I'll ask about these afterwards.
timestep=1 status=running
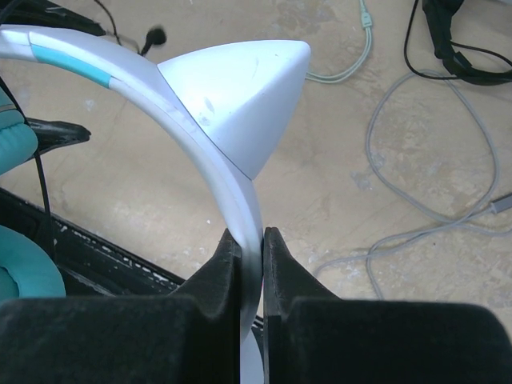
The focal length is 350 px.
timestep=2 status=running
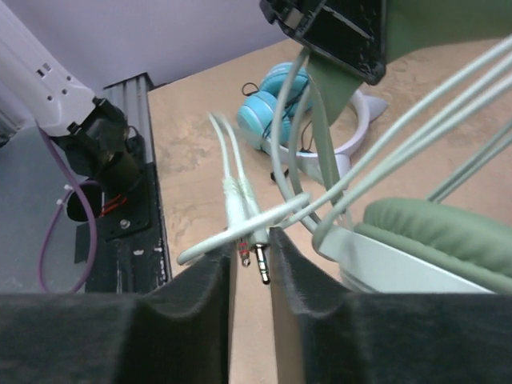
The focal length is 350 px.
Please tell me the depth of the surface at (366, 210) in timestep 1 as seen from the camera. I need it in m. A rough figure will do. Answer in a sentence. That's 0.49 m.
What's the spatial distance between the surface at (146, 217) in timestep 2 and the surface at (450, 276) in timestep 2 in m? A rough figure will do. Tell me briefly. About 0.45 m, straight-line.
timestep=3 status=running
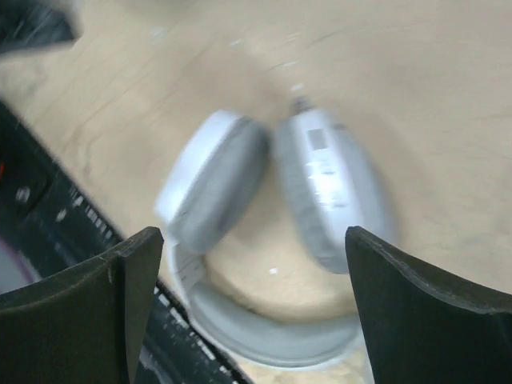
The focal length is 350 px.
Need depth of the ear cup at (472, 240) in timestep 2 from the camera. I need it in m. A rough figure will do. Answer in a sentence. The camera is 0.10 m from the ear cup at (472, 240) in timestep 2.
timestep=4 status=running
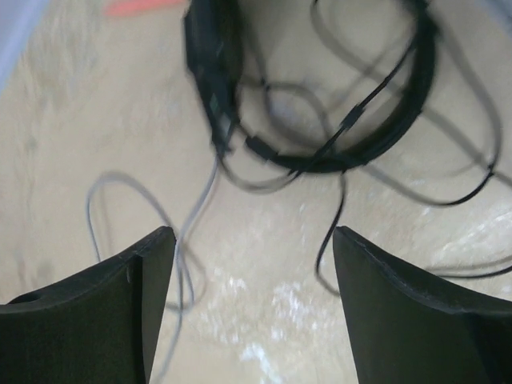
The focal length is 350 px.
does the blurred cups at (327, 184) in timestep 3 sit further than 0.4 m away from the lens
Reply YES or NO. NO
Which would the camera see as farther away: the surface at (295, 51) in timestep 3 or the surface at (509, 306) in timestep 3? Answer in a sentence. That would be the surface at (295, 51) in timestep 3.
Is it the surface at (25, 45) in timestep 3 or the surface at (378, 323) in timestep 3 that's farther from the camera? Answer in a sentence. The more distant is the surface at (25, 45) in timestep 3.
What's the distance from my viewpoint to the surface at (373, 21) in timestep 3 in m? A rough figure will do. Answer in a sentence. It's 0.28 m away.
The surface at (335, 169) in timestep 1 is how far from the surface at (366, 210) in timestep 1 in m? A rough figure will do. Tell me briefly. 0.07 m
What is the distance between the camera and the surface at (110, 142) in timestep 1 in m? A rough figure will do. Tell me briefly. Maybe 0.53 m.
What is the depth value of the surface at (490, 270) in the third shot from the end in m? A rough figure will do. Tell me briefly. 0.10 m, roughly.
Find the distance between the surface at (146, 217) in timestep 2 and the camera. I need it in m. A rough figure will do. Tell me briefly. About 0.49 m.
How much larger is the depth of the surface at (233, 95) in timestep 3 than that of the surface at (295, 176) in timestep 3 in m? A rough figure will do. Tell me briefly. Estimated 0.10 m.
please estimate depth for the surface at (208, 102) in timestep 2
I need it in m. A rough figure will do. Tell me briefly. About 0.64 m.
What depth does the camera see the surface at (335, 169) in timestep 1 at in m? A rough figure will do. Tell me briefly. Depth: 0.50 m.
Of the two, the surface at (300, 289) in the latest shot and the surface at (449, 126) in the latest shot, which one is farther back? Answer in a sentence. That would be the surface at (300, 289) in the latest shot.
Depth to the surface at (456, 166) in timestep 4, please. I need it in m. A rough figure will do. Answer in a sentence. The depth is 0.27 m.
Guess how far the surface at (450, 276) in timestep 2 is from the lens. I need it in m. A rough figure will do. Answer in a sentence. It's roughly 0.10 m from the lens.
